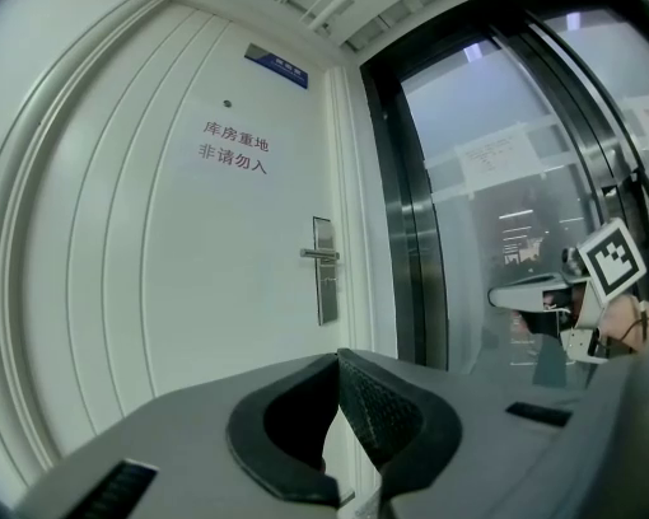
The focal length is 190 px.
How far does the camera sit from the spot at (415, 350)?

706 millimeters

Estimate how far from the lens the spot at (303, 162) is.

603 millimeters

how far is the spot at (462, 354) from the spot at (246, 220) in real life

958 millimeters

